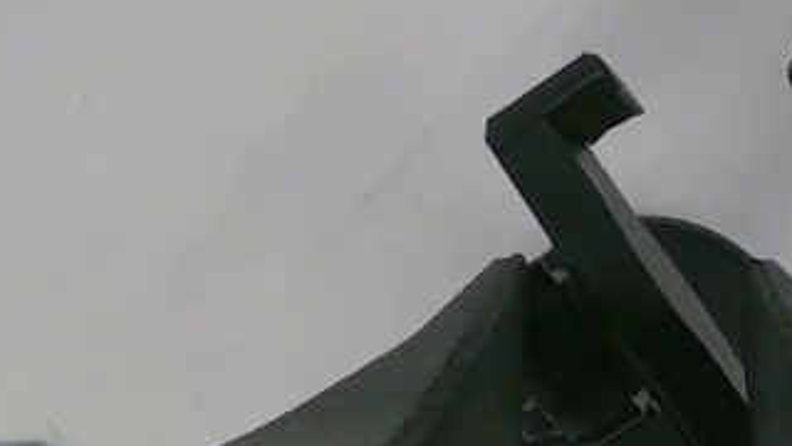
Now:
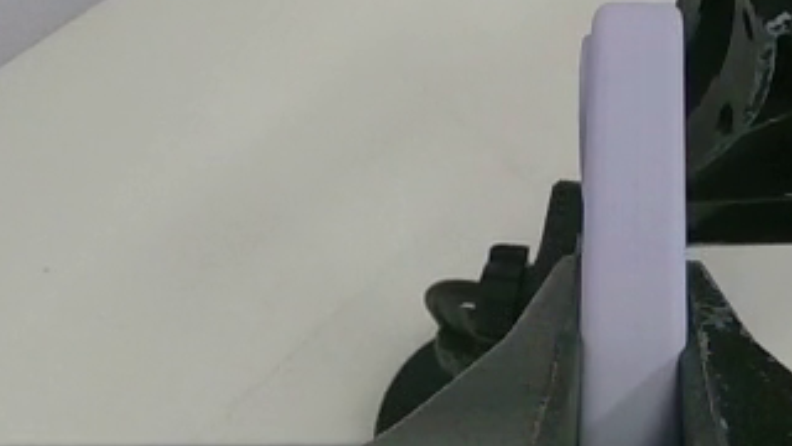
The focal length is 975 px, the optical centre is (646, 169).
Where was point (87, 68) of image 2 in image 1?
out of view
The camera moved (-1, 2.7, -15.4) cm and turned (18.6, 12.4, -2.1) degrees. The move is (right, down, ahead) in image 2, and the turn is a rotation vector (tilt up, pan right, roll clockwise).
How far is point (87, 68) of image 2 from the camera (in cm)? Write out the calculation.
In image 1: out of view, so can't triangulate
Estimated depth ~ 55.7 cm
